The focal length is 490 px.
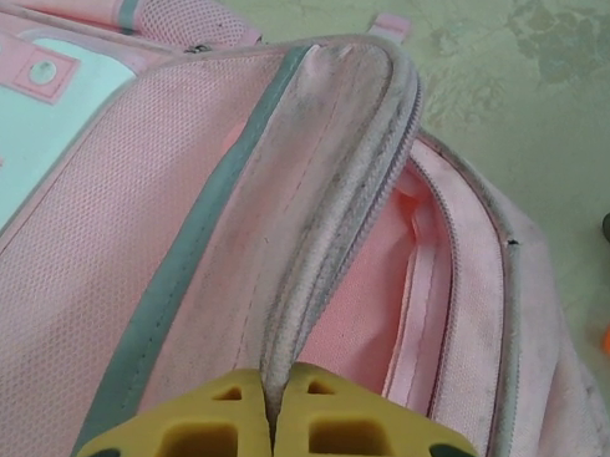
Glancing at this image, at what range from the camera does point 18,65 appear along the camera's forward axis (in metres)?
0.216

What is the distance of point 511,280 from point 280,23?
0.910 ft

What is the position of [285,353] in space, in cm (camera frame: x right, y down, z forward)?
(-0.3, 2.2, 8.5)

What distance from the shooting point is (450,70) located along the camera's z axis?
0.363 meters

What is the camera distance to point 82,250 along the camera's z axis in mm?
164

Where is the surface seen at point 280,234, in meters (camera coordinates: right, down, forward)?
(-0.006, 0.001, 0.109)

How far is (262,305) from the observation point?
97 millimetres

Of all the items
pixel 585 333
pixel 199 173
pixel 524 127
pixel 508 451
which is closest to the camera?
pixel 508 451

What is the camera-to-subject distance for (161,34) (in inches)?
11.02

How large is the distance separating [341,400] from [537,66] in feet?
1.216

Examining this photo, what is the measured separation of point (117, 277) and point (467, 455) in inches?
5.13

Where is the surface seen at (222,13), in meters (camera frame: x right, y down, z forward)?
(-0.051, -0.133, 0.290)

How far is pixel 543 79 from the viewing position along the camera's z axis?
36.7 centimetres

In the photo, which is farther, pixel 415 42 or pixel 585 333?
pixel 415 42

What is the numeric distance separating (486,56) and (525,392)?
11.16 inches

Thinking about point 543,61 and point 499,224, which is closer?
point 499,224

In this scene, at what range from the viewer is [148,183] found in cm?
17.6

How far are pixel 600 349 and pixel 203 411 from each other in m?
0.279

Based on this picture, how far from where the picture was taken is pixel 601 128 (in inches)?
13.87

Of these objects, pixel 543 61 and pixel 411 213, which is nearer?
pixel 411 213

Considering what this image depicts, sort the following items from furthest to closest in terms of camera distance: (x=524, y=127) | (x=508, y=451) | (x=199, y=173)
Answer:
1. (x=524, y=127)
2. (x=199, y=173)
3. (x=508, y=451)

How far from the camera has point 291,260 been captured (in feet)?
0.317

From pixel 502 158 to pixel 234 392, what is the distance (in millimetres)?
299
